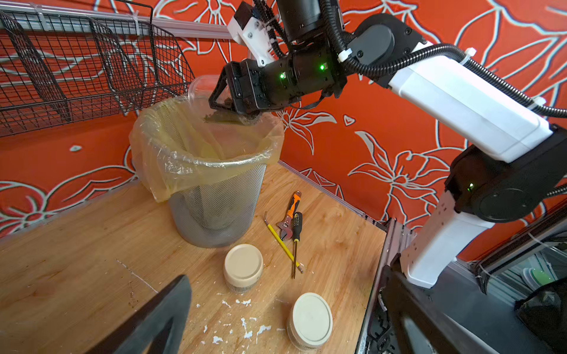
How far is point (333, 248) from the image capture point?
59.8 centimetres

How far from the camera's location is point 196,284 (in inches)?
17.47

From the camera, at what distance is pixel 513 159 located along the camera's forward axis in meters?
0.255

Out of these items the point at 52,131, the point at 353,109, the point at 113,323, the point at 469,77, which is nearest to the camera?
the point at 469,77

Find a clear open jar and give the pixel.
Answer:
[201, 92]

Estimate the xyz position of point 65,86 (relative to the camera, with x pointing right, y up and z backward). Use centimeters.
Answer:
(-44.1, 15.8, -39.4)

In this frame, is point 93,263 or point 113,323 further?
point 93,263

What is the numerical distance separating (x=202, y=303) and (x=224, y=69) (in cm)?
43.5

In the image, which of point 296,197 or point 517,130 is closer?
point 517,130

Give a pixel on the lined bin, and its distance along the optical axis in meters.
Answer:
(214, 208), 0.417 meters

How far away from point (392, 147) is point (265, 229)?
484 millimetres

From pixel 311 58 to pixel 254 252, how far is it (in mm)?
374

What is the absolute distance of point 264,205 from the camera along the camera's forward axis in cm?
65.7

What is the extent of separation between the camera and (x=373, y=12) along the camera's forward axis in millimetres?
546

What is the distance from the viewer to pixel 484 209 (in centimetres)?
28.9

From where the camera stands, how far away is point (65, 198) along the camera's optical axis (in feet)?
1.621

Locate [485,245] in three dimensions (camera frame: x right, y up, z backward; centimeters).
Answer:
(63.4, -22.2, -63.2)

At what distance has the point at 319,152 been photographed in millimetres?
825
